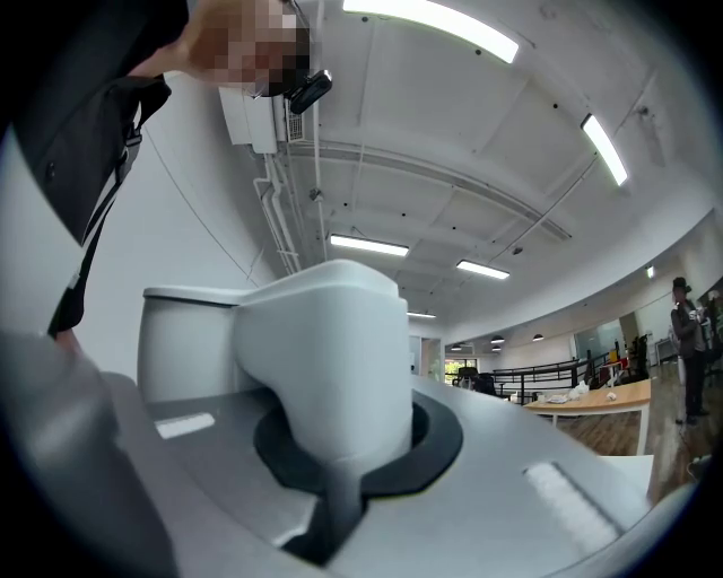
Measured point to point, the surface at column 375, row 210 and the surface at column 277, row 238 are 5.1 ft apart.
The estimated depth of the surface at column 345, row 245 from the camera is 7.6 ft.
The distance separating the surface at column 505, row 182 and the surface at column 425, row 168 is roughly 3.5 ft.
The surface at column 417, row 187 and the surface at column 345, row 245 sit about 4.2 ft from each other.
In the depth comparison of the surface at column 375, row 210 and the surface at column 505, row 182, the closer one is the surface at column 505, row 182.
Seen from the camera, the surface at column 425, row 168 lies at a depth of 5.7 ft.
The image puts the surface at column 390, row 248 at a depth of 7.5 ft.
